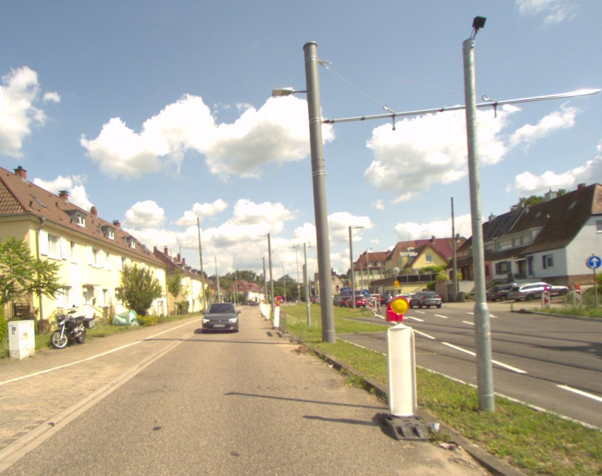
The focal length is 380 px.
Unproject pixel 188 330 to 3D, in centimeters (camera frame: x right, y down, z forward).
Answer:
(-645, 515, 2016)

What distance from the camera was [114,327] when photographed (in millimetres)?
21157

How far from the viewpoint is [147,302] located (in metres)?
25.5

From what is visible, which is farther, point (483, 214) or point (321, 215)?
point (321, 215)

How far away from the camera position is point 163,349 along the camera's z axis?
11.9 meters

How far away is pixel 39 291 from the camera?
1567 cm

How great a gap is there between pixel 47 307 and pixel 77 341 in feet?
24.9

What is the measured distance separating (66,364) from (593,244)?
46051 millimetres

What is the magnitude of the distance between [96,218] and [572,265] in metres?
44.3

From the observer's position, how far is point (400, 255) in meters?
81.9

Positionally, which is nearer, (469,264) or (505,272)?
(505,272)

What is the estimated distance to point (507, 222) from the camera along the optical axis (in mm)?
56436

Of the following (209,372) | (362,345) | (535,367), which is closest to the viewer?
(209,372)

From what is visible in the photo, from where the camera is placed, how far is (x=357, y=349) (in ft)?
37.2

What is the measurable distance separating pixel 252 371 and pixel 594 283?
39.8 metres

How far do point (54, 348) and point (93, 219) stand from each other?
23.2 m

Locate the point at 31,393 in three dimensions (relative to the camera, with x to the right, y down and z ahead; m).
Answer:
(-5.04, 2.84, 5.91)

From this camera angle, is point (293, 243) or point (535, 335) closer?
point (535, 335)

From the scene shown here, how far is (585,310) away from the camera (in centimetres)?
2139

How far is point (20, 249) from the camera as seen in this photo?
14.7 metres

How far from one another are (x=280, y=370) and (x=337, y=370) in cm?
123

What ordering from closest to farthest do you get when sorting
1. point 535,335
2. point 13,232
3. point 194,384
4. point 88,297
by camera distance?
point 194,384, point 535,335, point 13,232, point 88,297

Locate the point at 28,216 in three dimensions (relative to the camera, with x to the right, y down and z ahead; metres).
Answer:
(-13.70, -1.23, 17.13)
